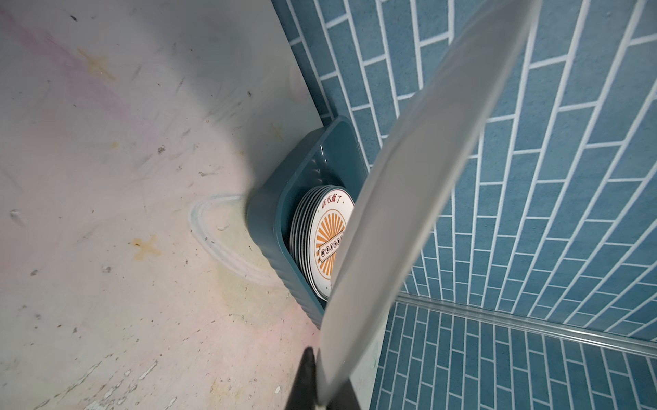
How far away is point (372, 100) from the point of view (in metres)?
0.40

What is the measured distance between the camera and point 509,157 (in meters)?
0.39

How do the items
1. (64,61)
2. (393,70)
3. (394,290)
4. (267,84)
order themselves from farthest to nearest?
1. (393,70)
2. (267,84)
3. (64,61)
4. (394,290)

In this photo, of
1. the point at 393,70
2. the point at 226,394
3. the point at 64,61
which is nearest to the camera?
the point at 64,61

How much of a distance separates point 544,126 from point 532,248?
30.6 cm

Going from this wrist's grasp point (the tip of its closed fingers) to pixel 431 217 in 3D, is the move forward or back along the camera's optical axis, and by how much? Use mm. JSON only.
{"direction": "back", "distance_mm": 37}

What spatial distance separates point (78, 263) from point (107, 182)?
0.198 feet

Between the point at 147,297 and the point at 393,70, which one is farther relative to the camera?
the point at 393,70

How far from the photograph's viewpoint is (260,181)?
312mm

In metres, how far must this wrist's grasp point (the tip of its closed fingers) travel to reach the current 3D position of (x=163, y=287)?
0.19

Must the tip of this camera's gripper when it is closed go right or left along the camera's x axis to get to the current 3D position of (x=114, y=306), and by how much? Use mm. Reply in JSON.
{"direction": "left", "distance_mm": 167}

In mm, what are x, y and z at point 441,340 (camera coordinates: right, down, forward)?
(445, 397, 835)

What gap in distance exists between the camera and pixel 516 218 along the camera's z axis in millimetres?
473

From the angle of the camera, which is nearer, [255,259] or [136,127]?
[136,127]

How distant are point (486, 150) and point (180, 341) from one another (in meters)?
0.51

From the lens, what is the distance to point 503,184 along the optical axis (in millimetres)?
426

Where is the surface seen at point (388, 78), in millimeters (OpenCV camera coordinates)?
(108, -214, 361)

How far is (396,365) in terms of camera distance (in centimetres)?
84.7

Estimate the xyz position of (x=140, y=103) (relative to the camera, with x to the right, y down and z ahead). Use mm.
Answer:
(-153, -97, 197)

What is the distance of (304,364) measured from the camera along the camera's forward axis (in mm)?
82

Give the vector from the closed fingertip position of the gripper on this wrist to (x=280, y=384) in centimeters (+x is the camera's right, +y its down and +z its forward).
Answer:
(-6.1, 18.8, 27.3)

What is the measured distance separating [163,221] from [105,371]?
11.9 centimetres

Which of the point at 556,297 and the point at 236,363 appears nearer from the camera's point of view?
the point at 236,363

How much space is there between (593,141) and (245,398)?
588mm

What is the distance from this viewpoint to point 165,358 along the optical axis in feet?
0.73

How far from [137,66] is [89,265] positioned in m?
0.16

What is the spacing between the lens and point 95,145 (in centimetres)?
17.5
